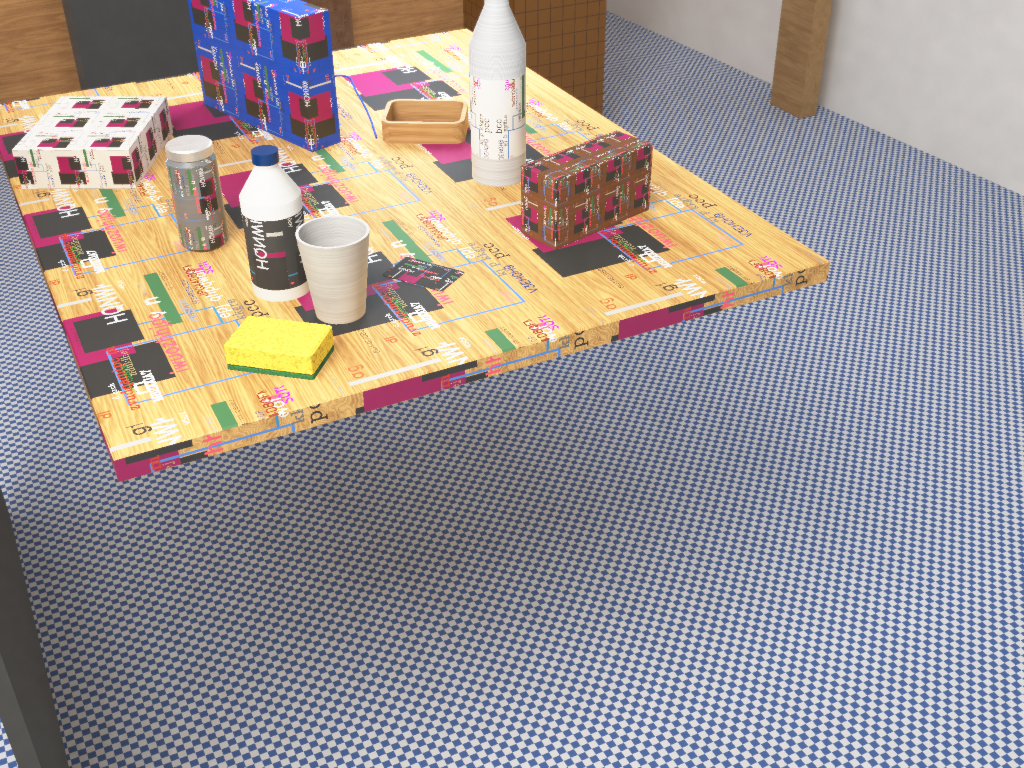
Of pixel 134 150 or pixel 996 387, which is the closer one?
pixel 134 150

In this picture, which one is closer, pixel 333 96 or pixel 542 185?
pixel 542 185

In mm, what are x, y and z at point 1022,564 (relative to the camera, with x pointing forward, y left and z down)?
(2171, -940, 333)

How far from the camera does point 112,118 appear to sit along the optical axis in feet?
5.548

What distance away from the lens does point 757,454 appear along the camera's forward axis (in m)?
2.454

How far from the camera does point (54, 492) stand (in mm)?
2368

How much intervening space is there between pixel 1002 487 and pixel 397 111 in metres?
1.422

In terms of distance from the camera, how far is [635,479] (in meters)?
2.388

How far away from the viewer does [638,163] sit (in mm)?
1506

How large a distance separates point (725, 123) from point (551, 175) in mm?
2706

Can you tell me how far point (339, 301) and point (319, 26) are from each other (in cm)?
54.4

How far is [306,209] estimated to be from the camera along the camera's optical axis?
157.1 centimetres

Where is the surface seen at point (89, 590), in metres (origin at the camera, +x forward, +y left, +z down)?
(2.134, 0.765, 0.374)

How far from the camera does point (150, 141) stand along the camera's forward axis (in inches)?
66.54

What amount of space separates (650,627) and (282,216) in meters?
1.076

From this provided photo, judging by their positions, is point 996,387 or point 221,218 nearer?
point 221,218

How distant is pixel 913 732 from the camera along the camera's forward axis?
185.5 cm
